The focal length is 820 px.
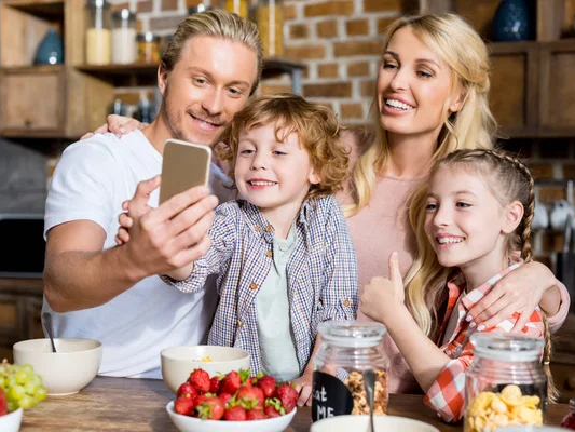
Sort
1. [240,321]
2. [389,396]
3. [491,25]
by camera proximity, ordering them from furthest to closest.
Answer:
1. [491,25]
2. [240,321]
3. [389,396]

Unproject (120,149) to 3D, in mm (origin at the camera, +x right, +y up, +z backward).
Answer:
(-410, 163, -2000)

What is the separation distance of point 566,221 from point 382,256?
50.3 inches

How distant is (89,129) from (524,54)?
2.02 m

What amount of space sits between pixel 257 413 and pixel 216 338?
2.30 feet

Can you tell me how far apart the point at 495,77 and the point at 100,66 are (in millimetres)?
1760

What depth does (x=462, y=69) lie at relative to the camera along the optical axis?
2.01 m

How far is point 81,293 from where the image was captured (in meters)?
1.59

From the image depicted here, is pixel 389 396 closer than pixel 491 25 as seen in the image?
Yes

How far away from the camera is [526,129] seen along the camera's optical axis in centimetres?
292

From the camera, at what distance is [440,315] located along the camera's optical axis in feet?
6.28

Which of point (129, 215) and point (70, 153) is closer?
point (129, 215)

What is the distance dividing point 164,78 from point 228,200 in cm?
36

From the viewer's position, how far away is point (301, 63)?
345 centimetres

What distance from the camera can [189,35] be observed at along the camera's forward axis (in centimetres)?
207

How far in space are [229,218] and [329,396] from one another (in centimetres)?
72

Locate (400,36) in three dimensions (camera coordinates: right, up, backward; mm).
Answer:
(282, 447, -2031)

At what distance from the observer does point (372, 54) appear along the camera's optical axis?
11.2 ft

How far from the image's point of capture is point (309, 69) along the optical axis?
3.53 meters

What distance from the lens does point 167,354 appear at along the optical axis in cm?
149

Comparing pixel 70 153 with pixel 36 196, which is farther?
pixel 36 196

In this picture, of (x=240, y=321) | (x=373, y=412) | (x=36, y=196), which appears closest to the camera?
(x=373, y=412)

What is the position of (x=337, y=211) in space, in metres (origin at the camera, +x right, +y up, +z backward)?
(0.12, 0.01, -1.99)
